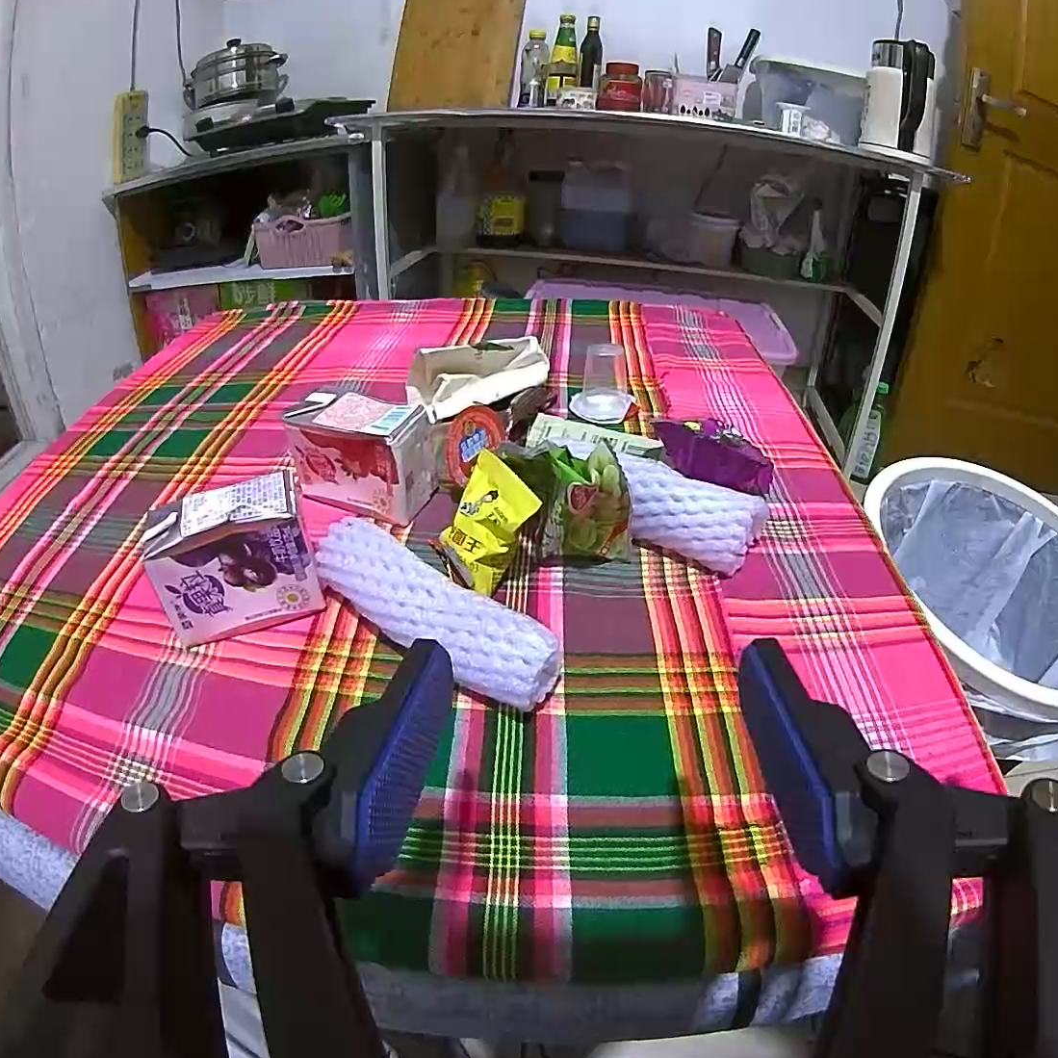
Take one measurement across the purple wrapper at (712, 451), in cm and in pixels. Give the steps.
Physical span ≈ 6.4 cm
Endpoints: (654, 435), (773, 468)
Apparent span = √((773 − 654)² + (468 − 435)²) = 123 px
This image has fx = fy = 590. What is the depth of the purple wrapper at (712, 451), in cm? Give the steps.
Distance = focal length × physical span ÷ apparent span = 590 × 6.4 ÷ 123 = 30.7 cm
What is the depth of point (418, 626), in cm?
20.3
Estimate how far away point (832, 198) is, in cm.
123.7
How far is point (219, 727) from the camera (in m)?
0.17
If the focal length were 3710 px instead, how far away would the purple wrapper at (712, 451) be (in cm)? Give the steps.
Distance = focal length × physical span ÷ apparent span = 3710 × 6.4 ÷ 123 = 193.0 cm
